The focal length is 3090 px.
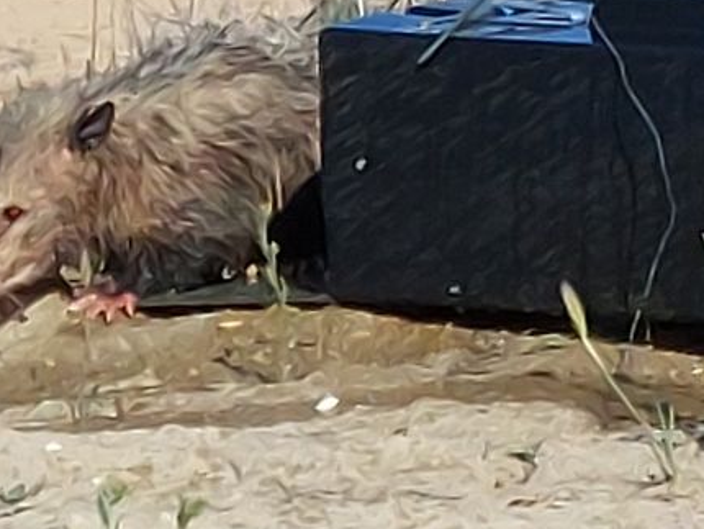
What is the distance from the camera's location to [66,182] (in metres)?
6.28

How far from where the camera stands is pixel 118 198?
6.34 meters

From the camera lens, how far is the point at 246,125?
6.40 meters

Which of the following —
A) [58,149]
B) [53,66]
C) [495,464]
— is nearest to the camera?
[495,464]

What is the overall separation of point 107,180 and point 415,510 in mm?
1679

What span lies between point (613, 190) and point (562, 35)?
29cm

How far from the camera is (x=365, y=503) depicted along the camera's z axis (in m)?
4.91

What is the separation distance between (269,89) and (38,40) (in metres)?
2.52

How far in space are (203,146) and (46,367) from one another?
2.52 feet

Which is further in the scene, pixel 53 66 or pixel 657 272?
pixel 53 66

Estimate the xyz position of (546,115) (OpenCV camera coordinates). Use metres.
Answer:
(0.34, -0.26, 5.40)

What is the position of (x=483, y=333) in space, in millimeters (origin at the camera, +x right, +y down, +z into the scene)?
(240, 125, 5655)

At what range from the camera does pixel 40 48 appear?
8.72 m

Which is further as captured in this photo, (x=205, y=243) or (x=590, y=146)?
(x=205, y=243)

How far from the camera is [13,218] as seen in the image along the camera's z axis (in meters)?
6.20

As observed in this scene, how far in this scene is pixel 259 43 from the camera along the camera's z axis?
6.84 meters

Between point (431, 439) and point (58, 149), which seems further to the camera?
point (58, 149)

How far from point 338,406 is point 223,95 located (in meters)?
1.21

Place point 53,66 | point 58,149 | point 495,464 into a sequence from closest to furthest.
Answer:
point 495,464, point 58,149, point 53,66

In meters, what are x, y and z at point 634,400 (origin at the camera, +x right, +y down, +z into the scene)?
(0.48, 0.23, 5.31)

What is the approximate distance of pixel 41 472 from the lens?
16.6 ft

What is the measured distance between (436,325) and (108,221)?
3.07 feet

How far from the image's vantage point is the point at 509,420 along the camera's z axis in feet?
17.1
